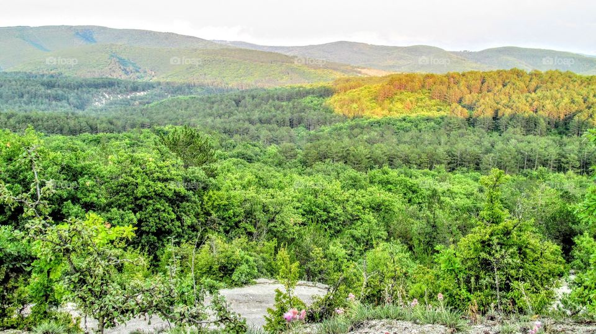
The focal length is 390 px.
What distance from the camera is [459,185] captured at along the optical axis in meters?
59.0

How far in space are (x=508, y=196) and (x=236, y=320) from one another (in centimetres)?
4853

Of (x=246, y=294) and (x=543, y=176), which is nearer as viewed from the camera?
(x=246, y=294)

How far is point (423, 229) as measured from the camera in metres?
36.0

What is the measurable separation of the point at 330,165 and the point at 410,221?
34.0m

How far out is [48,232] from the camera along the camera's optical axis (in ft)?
22.3

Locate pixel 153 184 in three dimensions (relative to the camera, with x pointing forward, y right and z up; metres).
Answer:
(24.05, -8.88, -1.06)

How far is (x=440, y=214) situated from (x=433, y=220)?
879 mm

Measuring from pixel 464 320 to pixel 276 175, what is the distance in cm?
4515

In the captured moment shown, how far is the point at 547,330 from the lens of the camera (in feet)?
23.9

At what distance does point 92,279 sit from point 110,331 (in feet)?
24.4

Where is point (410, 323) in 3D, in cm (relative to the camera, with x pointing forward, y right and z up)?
(851, 243, -340)

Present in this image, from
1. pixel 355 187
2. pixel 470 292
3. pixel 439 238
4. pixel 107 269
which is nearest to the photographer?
pixel 107 269

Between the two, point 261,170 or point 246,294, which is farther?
point 261,170

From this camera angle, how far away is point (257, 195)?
3145 centimetres

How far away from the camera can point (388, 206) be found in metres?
43.1

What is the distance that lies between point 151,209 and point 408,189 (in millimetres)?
40399

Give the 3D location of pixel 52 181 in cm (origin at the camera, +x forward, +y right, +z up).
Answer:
(707, -442, -26)

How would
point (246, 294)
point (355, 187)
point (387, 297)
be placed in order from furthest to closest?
point (355, 187) > point (246, 294) > point (387, 297)

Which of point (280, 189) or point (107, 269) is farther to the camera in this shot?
point (280, 189)

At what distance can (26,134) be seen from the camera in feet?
68.8

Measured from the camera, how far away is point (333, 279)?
736 inches

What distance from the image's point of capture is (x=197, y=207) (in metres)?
27.4
